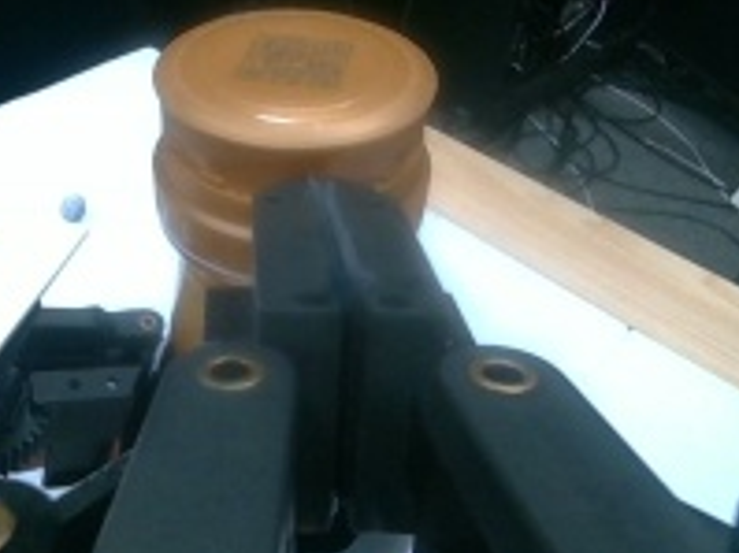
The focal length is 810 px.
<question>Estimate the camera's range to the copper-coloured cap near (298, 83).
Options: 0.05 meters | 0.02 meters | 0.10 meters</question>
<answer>0.10 meters</answer>
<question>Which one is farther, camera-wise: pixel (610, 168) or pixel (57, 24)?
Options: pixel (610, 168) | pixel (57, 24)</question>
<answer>pixel (610, 168)</answer>
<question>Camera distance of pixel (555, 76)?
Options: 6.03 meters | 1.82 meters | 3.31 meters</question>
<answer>1.82 meters</answer>
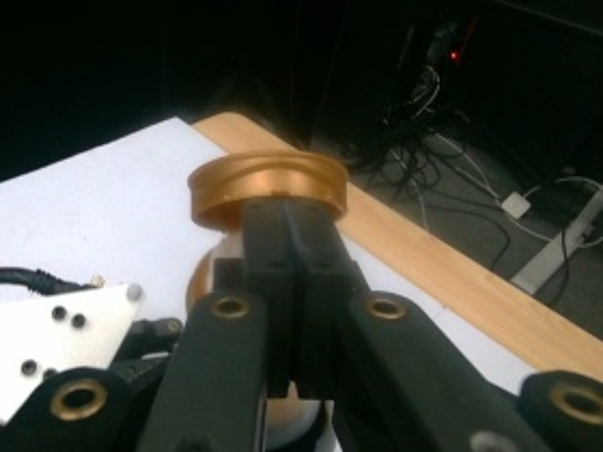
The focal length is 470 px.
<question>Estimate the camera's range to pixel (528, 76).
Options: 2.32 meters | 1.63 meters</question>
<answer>1.63 meters</answer>
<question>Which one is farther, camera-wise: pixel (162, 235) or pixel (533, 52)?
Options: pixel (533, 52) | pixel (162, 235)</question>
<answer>pixel (533, 52)</answer>
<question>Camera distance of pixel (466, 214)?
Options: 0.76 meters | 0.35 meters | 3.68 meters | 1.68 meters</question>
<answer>1.68 meters</answer>
